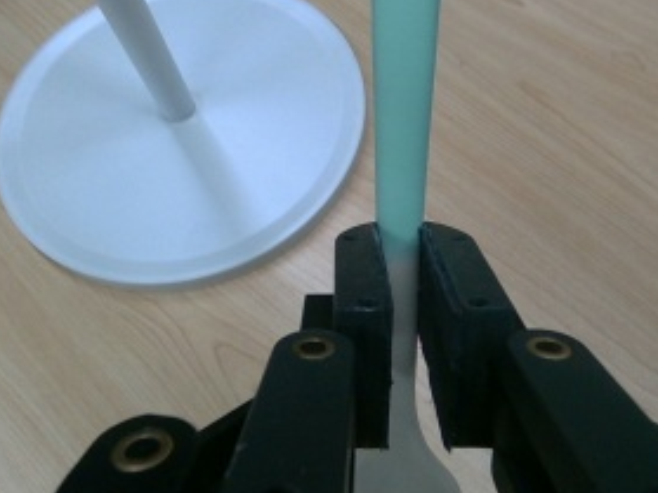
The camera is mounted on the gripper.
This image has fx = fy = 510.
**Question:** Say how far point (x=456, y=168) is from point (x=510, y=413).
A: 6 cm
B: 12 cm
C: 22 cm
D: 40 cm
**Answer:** C

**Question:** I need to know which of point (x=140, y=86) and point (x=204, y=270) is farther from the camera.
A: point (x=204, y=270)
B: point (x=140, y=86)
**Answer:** B

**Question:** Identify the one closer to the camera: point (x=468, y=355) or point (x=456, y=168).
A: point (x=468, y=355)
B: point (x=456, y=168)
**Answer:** A

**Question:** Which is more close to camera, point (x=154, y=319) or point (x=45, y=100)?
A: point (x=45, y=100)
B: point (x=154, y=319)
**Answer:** B

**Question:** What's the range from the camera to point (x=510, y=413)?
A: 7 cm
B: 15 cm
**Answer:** A

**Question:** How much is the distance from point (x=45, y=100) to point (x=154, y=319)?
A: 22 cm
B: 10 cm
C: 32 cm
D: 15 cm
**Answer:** D

